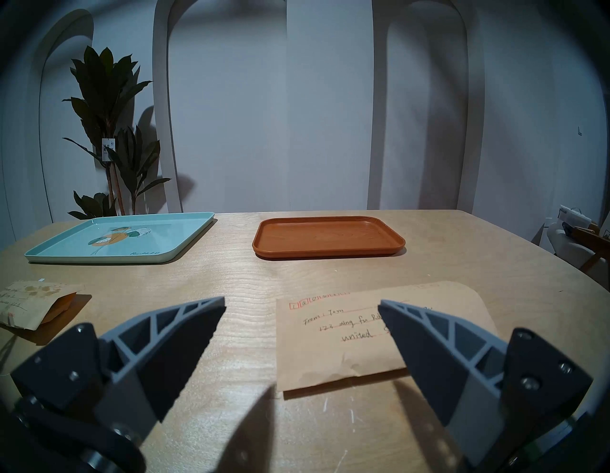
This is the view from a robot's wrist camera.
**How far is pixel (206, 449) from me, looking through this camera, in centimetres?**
10.9 centimetres.

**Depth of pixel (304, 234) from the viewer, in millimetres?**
422 millimetres.

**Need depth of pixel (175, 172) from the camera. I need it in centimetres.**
154.2 centimetres.

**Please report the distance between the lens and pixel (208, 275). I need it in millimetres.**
295 millimetres.

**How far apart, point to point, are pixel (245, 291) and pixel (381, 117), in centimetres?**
164.5 centimetres.

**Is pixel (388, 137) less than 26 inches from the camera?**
No.

